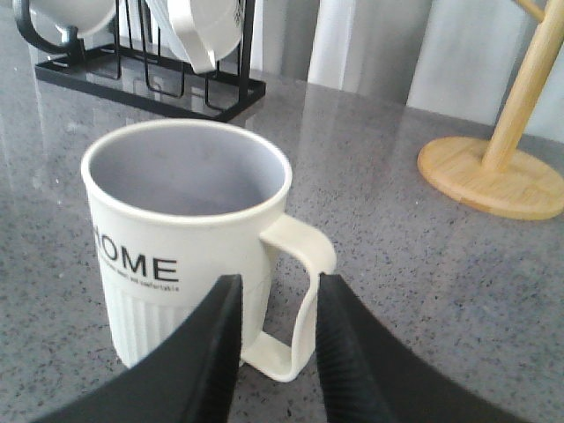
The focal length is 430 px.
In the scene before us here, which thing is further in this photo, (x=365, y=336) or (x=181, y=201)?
(x=181, y=201)

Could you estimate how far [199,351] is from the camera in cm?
7.6

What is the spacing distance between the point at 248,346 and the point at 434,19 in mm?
454

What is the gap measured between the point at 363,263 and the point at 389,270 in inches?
0.69

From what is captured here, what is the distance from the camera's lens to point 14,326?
0.220 metres

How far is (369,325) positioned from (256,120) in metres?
0.406

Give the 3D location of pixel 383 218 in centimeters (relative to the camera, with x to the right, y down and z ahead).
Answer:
(8.2, 1.4, 34.1)

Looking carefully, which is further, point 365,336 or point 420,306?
point 420,306

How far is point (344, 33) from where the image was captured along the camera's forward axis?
54.9 centimetres

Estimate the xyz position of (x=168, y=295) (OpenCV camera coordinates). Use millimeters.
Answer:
(-42, 36, 167)

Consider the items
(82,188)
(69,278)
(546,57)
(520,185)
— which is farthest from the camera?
(520,185)

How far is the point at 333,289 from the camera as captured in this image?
0.103m

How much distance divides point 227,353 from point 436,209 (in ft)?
1.012

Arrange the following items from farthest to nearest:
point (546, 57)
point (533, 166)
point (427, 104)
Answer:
1. point (427, 104)
2. point (533, 166)
3. point (546, 57)

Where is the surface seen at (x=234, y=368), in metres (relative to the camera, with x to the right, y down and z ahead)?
(-0.010, 0.039, 0.101)

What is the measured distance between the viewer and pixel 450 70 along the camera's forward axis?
1.697ft

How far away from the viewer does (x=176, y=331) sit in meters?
0.083

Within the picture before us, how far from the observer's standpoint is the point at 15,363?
20.5 centimetres

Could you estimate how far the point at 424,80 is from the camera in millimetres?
546

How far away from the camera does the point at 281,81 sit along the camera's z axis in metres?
0.590

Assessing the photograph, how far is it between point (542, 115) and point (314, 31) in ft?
0.989

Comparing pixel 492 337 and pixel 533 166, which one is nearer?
pixel 492 337

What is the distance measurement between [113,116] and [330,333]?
38.9cm
